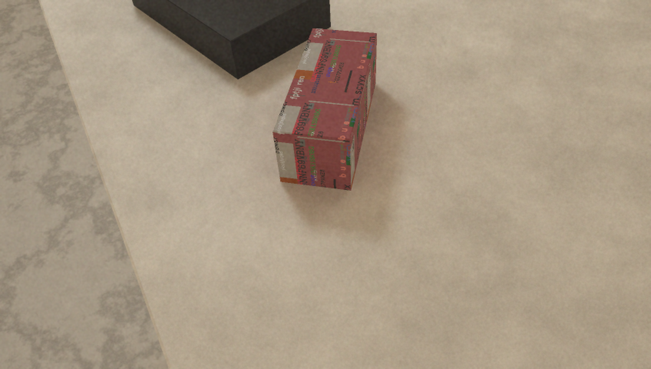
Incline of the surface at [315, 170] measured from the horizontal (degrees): 90 deg
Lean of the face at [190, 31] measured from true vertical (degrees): 0 deg
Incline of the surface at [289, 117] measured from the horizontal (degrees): 0 deg
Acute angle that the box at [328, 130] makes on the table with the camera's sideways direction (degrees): 78 deg
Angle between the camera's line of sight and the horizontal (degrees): 48 deg
